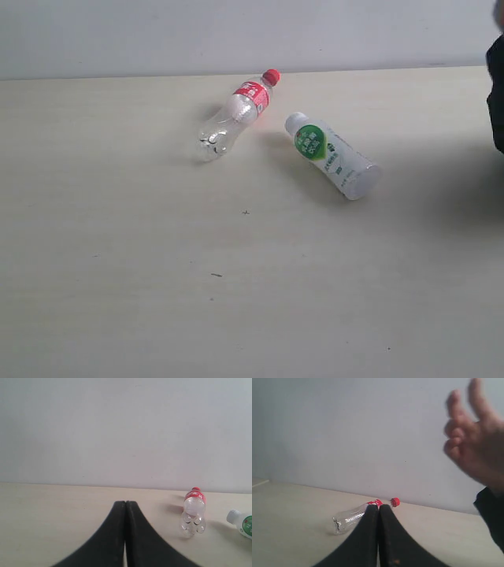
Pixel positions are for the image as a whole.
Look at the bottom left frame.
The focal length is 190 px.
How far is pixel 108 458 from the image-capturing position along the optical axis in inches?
27.59

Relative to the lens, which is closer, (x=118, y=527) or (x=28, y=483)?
(x=118, y=527)

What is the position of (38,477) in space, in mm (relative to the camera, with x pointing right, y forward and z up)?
(-315, 708, -51)

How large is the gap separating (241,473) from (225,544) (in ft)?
1.28

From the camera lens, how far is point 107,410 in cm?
64.1

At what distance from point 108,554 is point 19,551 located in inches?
16.17

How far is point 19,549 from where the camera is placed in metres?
0.40

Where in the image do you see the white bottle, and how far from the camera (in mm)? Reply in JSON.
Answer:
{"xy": [241, 522], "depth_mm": 494}

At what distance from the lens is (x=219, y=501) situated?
70.6 centimetres

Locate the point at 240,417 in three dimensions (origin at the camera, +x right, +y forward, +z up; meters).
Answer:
(0.400, 0.678, 0.161)

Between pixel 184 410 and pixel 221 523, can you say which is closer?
pixel 221 523

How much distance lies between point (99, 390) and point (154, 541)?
2.001 ft

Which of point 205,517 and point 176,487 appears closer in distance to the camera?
point 205,517

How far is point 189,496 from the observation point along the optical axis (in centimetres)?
53.5

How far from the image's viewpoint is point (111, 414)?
64.5cm

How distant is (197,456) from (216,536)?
307 millimetres

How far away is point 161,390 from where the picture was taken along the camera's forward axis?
0.63 m

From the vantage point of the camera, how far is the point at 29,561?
371 millimetres
